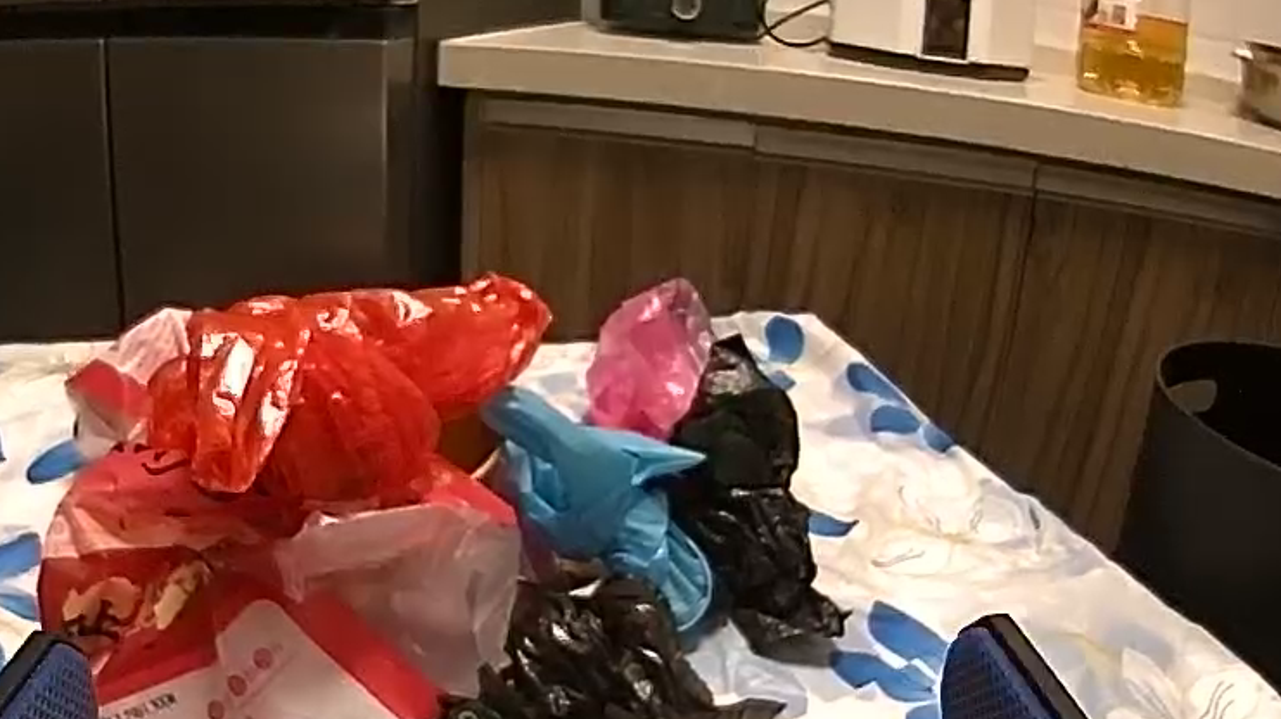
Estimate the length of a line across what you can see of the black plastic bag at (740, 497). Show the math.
True size ≈ 11.8 cm
Opposite edges: (708, 360), (779, 657)
Apparent size = √((779 - 708)² + (657 - 360)²) = 305 px
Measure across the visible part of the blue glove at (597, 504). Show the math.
True size ≈ 5.0 cm
Opposite edges: (566, 555), (640, 436)
Apparent size = √((640 - 566)² + (555 - 436)²) = 140 px
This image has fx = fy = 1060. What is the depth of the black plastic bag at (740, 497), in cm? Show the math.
Depth = focal length × true size / apparent size = 1060 × 11.8 / 305 = 41.0 cm
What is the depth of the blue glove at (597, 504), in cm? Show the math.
Depth = focal length × true size / apparent size = 1060 × 5.0 / 140 = 37.9 cm
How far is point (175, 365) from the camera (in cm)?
26.2
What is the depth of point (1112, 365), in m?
0.996
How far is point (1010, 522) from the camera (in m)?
0.490
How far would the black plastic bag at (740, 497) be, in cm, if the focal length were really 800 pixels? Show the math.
Depth = focal length × true size / apparent size = 800 × 11.8 / 305 = 31.0 cm
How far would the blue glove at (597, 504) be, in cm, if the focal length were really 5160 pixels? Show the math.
Depth = focal length × true size / apparent size = 5160 × 5.0 / 140 = 184.3 cm
